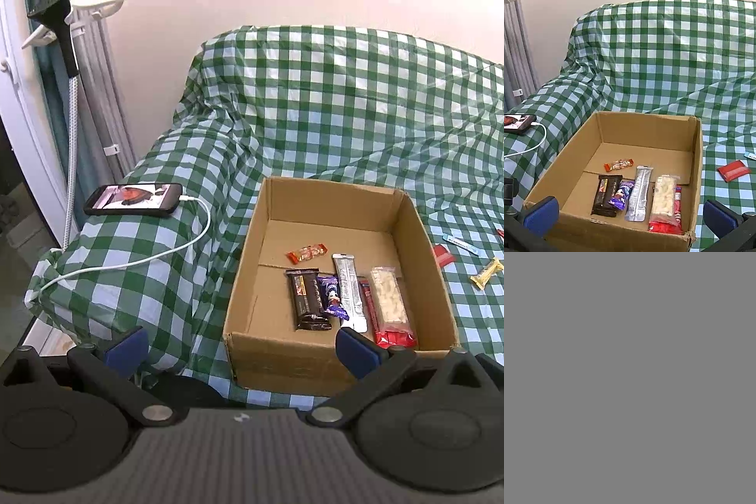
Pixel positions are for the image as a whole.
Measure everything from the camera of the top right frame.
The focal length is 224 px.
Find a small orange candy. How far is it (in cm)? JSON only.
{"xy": [618, 164], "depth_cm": 53.7}
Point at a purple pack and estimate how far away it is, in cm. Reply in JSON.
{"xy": [621, 194], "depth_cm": 42.1}
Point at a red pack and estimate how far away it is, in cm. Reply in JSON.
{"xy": [668, 222], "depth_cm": 37.3}
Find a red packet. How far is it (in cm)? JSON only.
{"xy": [733, 170], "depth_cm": 52.0}
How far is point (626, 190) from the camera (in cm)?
45.1
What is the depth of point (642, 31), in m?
0.731
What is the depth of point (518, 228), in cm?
7.5
